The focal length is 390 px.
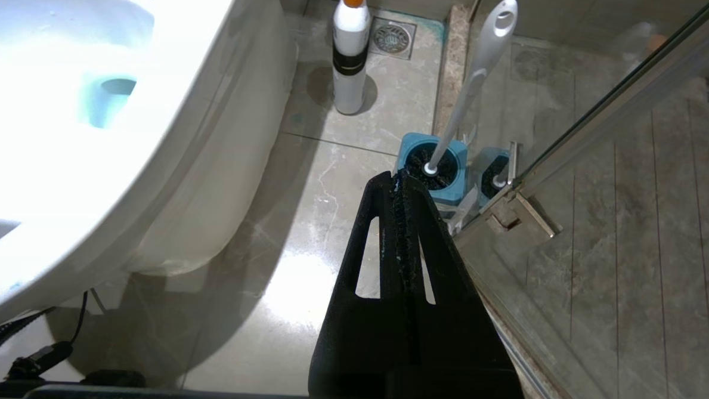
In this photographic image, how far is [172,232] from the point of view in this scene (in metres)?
0.540

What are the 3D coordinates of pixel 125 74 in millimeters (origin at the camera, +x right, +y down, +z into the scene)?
(-310, -169, 523)

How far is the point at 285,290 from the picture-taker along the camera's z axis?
2.197 feet

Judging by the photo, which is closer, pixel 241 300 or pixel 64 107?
pixel 64 107

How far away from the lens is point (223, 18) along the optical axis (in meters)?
0.354

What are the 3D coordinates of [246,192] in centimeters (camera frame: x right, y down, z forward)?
(-19.2, -1.3, 69.2)

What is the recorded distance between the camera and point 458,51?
31.49 inches

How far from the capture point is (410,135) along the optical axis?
584 millimetres

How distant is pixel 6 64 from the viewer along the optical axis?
1.498 ft

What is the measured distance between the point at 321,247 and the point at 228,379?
0.869 ft

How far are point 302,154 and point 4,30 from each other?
44.3 centimetres

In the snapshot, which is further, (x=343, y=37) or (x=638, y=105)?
(x=343, y=37)

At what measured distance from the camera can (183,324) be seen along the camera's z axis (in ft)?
2.131

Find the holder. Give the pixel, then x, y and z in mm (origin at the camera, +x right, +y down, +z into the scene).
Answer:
(458,186), at (151, -18, 556)

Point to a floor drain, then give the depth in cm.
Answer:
(393, 36), 86.1 cm

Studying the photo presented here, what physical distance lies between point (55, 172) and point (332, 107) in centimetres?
48.1

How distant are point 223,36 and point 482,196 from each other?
13.37 inches

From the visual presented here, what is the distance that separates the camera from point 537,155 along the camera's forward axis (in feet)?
1.152

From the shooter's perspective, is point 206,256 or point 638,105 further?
point 206,256
